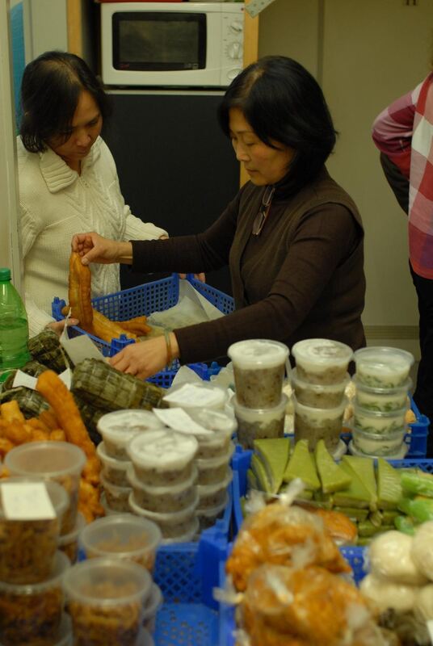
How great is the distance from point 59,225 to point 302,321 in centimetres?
93

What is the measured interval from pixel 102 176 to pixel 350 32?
2.14 m

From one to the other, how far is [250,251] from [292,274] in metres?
0.32

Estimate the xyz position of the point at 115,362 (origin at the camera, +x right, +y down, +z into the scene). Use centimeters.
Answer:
(-21, 8, 153)

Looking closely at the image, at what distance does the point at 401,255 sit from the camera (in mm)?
4320

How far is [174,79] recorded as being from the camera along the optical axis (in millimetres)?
3178

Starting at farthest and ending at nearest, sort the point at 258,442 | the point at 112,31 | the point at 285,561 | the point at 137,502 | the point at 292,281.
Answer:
the point at 112,31 → the point at 292,281 → the point at 258,442 → the point at 137,502 → the point at 285,561

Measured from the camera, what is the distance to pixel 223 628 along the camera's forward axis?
3.20 feet

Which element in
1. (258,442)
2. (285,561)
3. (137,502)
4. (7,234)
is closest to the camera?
(285,561)

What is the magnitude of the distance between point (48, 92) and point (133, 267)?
1.87 feet

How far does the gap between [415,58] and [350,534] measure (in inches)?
137

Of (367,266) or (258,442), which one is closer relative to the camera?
(258,442)

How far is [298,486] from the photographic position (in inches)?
40.3

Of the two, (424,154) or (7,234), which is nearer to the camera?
(7,234)

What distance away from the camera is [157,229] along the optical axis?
2.62 meters

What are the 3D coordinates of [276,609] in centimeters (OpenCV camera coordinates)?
(7, 33, 84)

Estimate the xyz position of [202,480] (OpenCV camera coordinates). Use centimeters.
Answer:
(-2, 26, 119)

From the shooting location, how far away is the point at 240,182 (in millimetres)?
3287

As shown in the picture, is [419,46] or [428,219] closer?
[428,219]

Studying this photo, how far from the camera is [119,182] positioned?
10.8 ft

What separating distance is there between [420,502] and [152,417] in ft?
1.53

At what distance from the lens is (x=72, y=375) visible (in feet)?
4.85

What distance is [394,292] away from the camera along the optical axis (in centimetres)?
436
